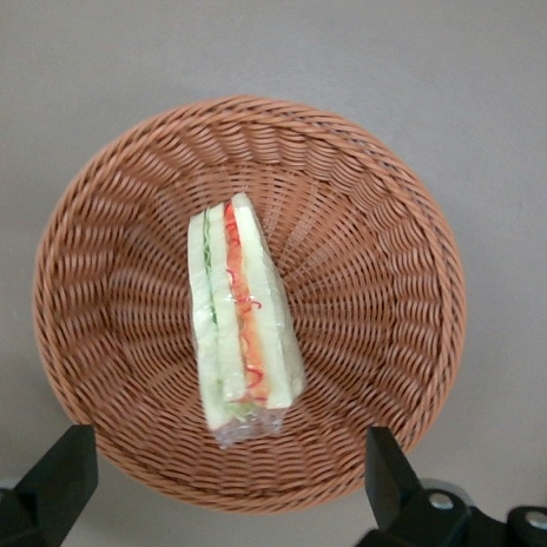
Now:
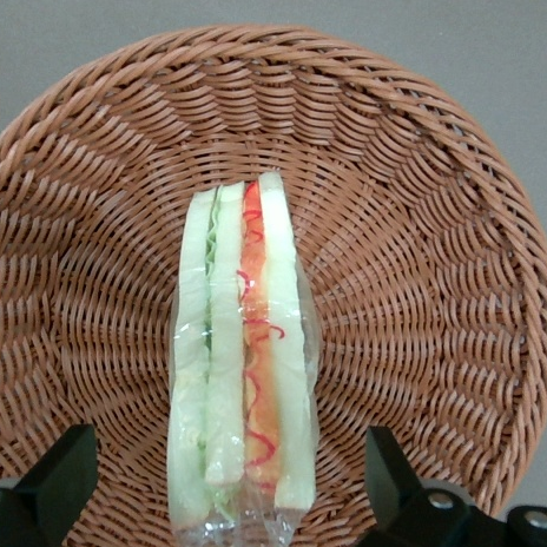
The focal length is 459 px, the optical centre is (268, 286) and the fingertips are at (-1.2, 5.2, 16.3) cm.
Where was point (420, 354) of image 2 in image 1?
[377, 300]
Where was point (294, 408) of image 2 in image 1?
[271, 350]
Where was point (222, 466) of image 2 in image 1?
[231, 390]
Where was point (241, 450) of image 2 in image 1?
[242, 379]
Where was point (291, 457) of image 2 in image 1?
[274, 379]
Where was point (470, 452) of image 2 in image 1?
[408, 386]
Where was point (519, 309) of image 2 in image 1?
[437, 288]
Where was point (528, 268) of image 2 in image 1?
[441, 261]
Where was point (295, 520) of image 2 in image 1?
[280, 414]
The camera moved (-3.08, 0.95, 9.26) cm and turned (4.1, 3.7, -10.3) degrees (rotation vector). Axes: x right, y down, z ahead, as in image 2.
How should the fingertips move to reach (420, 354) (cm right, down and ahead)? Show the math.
Match in image 1: (377, 300)
Lens distortion: small
Without the rotation = (377, 300) rotated by (-4.1, -3.7, 10.3) degrees = (340, 349)
Parallax in x = 340 - 420 = -80 px
Pixels from centre = 340 - 268 = 72 px
Depth = (focal length * move right - pixels from centre * move ahead) / parallax = (459 * (-3.08) - 72 * 9.26) / (-80) = (-1413.72 - 666.72) / (-80) = -2080.44 / (-80) = 26.0 cm
Right of the camera = (x - centre x) * depth / focal length = (420 - 268) * 26.0 / 459 = 8.6 cm
Down from the camera = (y - centre y) * depth / focal length = (354 - 286) * 26.0 / 459 = 3.9 cm
Offset = (right, down, depth) - fingertips = (8.6, 3.9, 26.0) - (-1.2, 5.2, 16.3) = (9.8, -1.3, 9.7) cm
Between the fingers? no
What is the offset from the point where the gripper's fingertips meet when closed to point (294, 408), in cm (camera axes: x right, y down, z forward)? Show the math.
Match in image 1: (271, 350)
Lens distortion: small
Without the rotation = (271, 350) rotated by (-4.1, -3.7, 10.3) degrees = (227, 381)
Parallax in x = 227 - 294 = -67 px
Pixels from centre = 227 - 268 = -41 px
Depth = (focal length * move right - pixels from centre * move ahead) / parallax = (459 * (-3.08) - (-41) * 9.26) / (-67) = (-1413.72 - (-379.66)) / (-67) = -1034.06 / (-67) = 15.4 cm
Right of the camera = (x - centre x) * depth / focal length = (294 - 268) * 15.4 / 459 = 0.9 cm
Down from the camera = (y - centre y) * depth / focal length = (408 - 286) * 15.4 / 459 = 4.1 cm
Offset = (right, down, depth) - fingertips = (0.9, 4.1, 15.4) - (-1.2, 5.2, 16.3) = (2.1, -1.1, -0.9) cm
Between the fingers? maybe
